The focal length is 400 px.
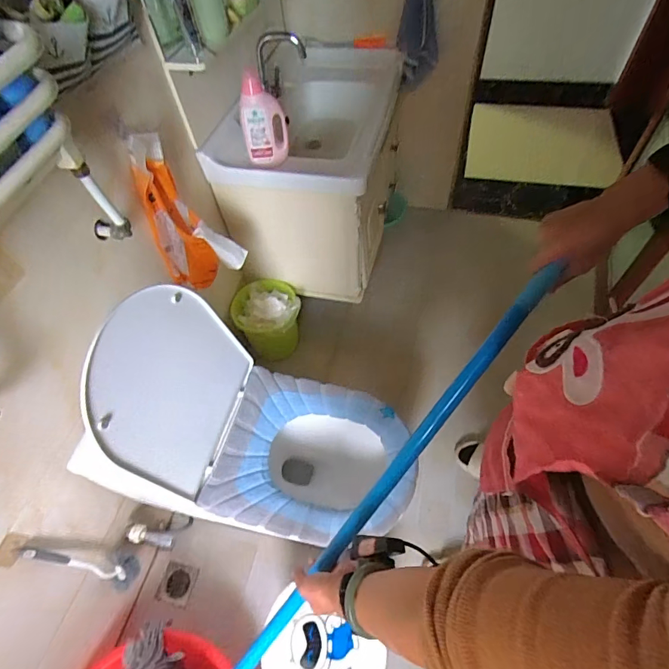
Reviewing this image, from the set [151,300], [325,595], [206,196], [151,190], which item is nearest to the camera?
[325,595]

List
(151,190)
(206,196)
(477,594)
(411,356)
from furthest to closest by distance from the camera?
(411,356)
(206,196)
(151,190)
(477,594)

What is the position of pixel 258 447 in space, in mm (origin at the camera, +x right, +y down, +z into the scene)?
(-188, 280, 994)

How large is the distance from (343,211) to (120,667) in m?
1.338

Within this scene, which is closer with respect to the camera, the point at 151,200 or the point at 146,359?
the point at 146,359

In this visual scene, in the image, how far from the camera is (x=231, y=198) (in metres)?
1.210

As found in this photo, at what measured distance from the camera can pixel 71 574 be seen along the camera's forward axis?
88.9 cm

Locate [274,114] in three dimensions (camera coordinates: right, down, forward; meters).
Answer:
(-0.167, -0.610, 1.112)

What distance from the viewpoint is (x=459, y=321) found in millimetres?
2110

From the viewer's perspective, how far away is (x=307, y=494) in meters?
1.153

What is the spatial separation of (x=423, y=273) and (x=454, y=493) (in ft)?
3.540

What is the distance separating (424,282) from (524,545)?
1.671 metres

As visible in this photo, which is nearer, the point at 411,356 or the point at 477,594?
the point at 477,594

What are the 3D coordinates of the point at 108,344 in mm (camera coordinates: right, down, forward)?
(-390, 17, 690)

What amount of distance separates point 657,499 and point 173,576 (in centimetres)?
140.5

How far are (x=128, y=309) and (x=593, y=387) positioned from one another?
69.3 cm

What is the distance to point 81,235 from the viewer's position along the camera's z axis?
0.780 metres

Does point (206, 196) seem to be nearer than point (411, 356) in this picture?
Yes

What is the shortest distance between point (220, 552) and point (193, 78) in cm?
138.2

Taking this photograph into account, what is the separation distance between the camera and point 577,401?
265 mm

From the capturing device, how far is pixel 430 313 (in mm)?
2034

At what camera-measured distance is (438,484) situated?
1.282m

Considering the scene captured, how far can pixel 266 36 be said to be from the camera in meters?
1.180
